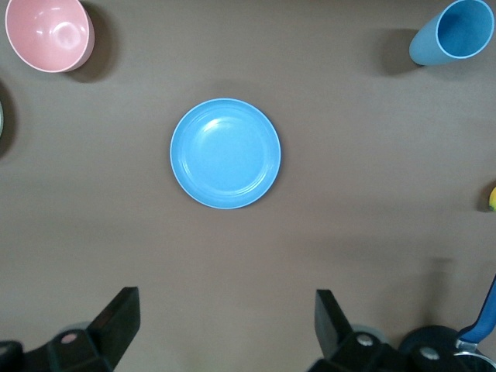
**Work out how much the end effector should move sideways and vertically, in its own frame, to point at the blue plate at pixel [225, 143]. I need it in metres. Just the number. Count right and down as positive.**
(-0.031, -0.094)

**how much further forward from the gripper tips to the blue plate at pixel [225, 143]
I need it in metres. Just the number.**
0.400

